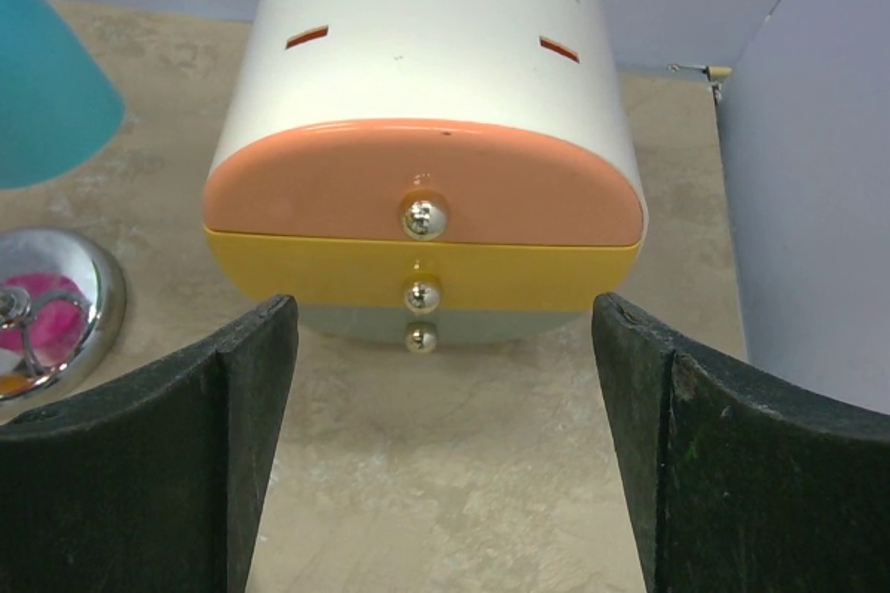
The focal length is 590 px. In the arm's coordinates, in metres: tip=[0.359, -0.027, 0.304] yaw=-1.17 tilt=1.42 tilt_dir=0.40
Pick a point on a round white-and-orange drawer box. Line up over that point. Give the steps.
Round white-and-orange drawer box: pixel (427, 162)
Spot straight below the gripper: (428, 480)
Offset right in the image ≈ -0.005 m
Offset up in the image ≈ 0.087 m
Image right, in the arm's axes = (cos(yaw), sin(yaw)) = (cos(-1.17), sin(-1.17)) = (0.390, -0.921)
Image up, in the arm's axes = (-sin(yaw), cos(yaw)) = (0.921, 0.390)
Move = offset right × image right + offset up × image up = -0.005 × (0.390, -0.921) + 0.087 × (0.921, 0.390) = (0.078, 0.039) m
Goal = tip + move = (0.359, -0.027) + (0.078, 0.039) = (0.437, 0.012) m
Length of the move = √(0.078² + 0.039²) = 0.087 m
Lined up before the move (within 0.02 m)? 0.087 ≥ 0.02, so no
